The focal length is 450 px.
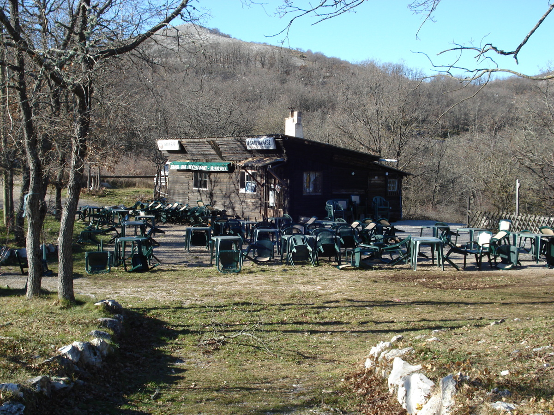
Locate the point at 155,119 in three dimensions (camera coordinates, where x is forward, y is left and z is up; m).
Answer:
(30.62, 8.23, 6.01)

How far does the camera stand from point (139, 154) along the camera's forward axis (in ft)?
120

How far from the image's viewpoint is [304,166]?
62.8ft

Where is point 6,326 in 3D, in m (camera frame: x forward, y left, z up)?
(5.42, 3.25, -1.43)

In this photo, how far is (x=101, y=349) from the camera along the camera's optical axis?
4.94 metres

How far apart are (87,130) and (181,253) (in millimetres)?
7069

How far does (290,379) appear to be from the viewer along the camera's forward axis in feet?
15.7

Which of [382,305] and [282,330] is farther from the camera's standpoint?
[382,305]

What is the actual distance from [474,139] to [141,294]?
2595 centimetres

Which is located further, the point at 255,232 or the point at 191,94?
the point at 191,94

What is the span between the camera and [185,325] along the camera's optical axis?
6.68 metres

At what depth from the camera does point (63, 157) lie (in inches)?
414

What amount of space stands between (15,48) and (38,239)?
286 cm

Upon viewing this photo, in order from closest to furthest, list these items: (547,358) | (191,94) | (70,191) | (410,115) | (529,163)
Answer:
(547,358) → (70,191) → (529,163) → (410,115) → (191,94)

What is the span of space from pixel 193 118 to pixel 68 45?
24.6 m

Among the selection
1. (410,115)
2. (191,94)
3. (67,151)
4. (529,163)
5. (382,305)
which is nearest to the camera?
(382,305)

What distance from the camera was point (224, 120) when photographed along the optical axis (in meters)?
32.3

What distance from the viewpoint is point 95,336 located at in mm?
5285

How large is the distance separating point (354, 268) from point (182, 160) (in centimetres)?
1517

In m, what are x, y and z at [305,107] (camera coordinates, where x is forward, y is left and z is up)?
(55.88, -3.58, 12.45)

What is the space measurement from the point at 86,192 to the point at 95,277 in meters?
22.8

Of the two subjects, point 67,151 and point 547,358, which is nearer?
point 547,358

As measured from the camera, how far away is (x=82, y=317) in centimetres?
594
